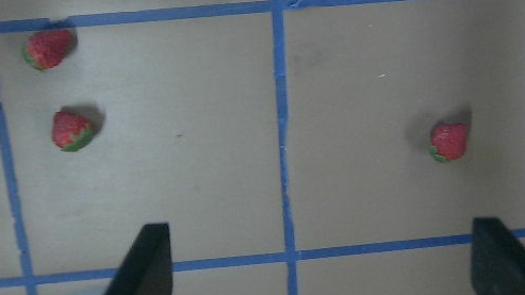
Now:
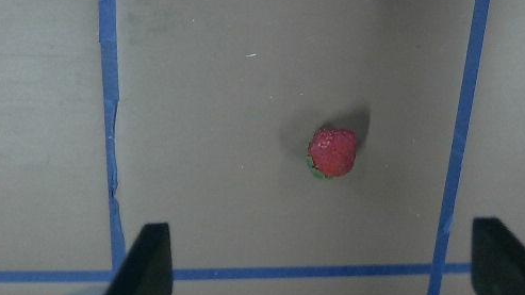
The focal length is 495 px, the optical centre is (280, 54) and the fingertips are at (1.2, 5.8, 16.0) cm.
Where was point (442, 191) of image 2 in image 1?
out of view
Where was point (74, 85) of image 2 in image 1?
[256, 110]
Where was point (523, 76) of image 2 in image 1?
out of view
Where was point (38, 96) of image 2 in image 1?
[232, 120]
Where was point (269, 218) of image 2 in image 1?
[402, 199]
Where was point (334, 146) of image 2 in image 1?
[452, 136]
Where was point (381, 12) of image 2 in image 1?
[473, 34]
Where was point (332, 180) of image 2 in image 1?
[450, 163]
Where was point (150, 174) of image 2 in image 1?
[311, 173]
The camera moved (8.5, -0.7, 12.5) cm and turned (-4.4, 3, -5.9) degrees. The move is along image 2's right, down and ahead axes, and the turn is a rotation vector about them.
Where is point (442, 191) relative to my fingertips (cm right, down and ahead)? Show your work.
In image 1: out of view, so can't triangulate
Depth by eye ≈ 36.2 cm
Right of the camera = (x − centre x) × depth ÷ focal length = (442 − 280) × 36.2 ÷ 495 = 11.8 cm
Down from the camera = (y − centre y) × depth ÷ focal length = (191 − 54) × 36.2 ÷ 495 = 10.0 cm
From the fingertips = (right, down, depth) − fingertips = (11.8, 10.0, 36.2) − (1.2, 5.8, 16.0) = (10.6, 4.2, 20.2) cm
If I closed now, would that point be between the fingertips? no
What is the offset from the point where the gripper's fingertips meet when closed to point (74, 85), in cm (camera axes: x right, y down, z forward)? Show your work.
In image 1: (256, 110)
Lens distortion: small
Without the rotation = (256, 110) rotated by (4.4, -3, 5.9) degrees = (226, 68)
Shift in x = 226 − 74 = 152 px
Pixels from centre = 226 − 280 = -54 px
Depth = (focal length × move right − pixels from centre × move ahead) ÷ shift = (495 × 8.5 − (-54) × 12.5) ÷ 152 = (4207.5 − (-675)) ÷ 152 = 4882.5 ÷ 152 = 32.1 cm
Right of the camera = (x − centre x) × depth ÷ focal length = (74 − 280) × 32.1 ÷ 495 = -13.4 cm
Down from the camera = (y − centre y) × depth ÷ focal length = (85 − 54) × 32.1 ÷ 495 = 2.0 cm
From the fingertips = (right, down, depth) − fingertips = (-13.4, 2.0, 32.1) − (1.2, 5.8, 16.0) = (-14.6, -3.8, 16.1) cm
If I closed now, would that point be between the fingertips? no
